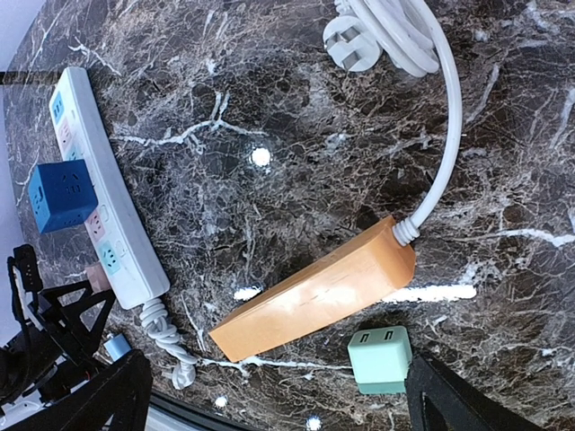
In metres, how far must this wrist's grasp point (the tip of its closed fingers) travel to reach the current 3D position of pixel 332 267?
0.076

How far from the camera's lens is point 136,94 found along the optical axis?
27.3cm

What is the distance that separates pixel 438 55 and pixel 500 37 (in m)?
0.055

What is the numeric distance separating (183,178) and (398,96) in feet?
0.617

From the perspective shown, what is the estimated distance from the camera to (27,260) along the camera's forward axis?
10.17 inches

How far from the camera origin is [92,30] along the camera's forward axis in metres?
0.293

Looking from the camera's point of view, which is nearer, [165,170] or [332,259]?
[332,259]

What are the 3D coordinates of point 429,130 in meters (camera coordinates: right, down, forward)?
(0.090, -0.051, 0.164)

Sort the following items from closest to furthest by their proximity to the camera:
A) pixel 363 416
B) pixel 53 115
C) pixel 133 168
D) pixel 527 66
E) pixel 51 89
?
pixel 527 66 < pixel 363 416 < pixel 133 168 < pixel 53 115 < pixel 51 89

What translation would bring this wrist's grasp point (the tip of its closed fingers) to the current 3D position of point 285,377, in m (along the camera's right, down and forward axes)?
(0.005, 0.100, 0.169)

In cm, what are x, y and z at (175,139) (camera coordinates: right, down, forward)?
(-9.2, -6.8, 25.9)

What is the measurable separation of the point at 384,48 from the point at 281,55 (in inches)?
3.47

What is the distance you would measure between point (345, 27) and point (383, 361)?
207 mm

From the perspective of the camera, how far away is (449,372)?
0.074 m

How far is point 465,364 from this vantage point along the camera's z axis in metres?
0.180

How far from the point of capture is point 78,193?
10.84 inches

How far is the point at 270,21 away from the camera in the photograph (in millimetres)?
193

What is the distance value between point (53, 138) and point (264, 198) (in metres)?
0.399

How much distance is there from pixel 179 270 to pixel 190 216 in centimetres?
6.3

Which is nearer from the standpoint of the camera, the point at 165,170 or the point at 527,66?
the point at 527,66

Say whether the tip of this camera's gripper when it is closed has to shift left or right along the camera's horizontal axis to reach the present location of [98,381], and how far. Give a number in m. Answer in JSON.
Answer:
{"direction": "left", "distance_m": 0.051}

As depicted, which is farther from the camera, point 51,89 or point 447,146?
point 51,89

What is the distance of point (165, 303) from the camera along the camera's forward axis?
0.321 metres

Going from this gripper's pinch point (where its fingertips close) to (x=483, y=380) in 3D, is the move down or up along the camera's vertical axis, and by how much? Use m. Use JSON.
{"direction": "down", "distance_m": 0.072}

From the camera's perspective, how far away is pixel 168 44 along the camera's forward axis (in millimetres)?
241

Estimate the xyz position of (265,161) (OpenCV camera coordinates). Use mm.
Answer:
(-10, -40, 222)

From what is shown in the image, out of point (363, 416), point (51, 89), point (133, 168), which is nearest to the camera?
point (363, 416)
